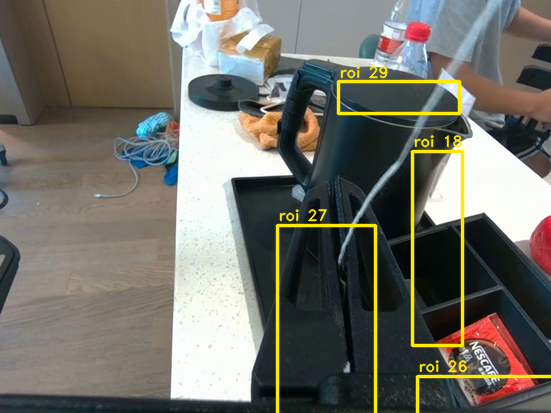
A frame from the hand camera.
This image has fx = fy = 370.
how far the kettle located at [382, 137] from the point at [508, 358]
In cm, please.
19.7cm
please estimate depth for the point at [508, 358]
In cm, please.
26.3cm
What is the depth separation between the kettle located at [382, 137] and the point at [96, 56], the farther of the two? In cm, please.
185.3cm
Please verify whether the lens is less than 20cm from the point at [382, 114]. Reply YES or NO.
NO
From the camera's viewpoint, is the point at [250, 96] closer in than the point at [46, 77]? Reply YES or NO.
YES
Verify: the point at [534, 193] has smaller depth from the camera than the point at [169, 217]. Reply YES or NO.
YES
